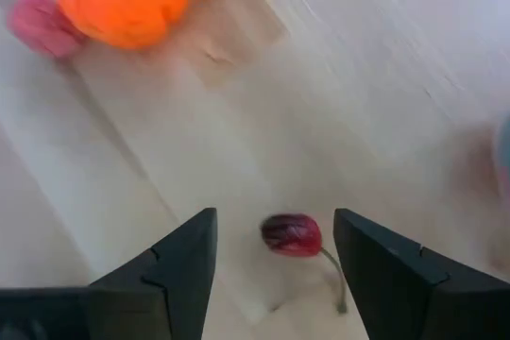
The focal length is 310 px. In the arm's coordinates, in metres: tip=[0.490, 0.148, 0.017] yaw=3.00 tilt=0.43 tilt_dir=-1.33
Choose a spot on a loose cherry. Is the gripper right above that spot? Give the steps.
Loose cherry: pixel (291, 234)
Spot straight below the gripper: (284, 220)
Gap right in the image ≈ 0.003 m
Gap up in the image ≈ -0.005 m
Image right, in the arm's axes = (cos(yaw), sin(yaw)) = (cos(3.00), sin(3.00)) = (-0.990, 0.141)
Image up, in the arm's axes = (-sin(yaw), cos(yaw)) = (-0.141, -0.990)
Move = gap right · image right + gap up · image up = 0.003 · (-0.990, 0.141) + (-0.005) · (-0.141, -0.990) = (-0.002, 0.005) m
Goal = tip + move = (0.490, 0.148) + (-0.002, 0.005) = (0.488, 0.153) m
Length of the move = √((-0.002)² + 0.005²) = 0.005 m
Lined up (within 0.02 m)? 0.005 < 0.02, so yes
